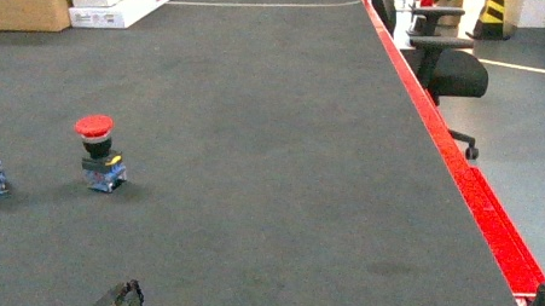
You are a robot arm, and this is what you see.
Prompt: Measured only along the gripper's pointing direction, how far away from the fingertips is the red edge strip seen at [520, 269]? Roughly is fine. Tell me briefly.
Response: About 27 centimeters.

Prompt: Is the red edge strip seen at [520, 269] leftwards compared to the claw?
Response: no

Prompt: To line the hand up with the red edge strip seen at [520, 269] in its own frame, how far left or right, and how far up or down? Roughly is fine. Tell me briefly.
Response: Move 20 centimeters to the right and 22 centimeters down.

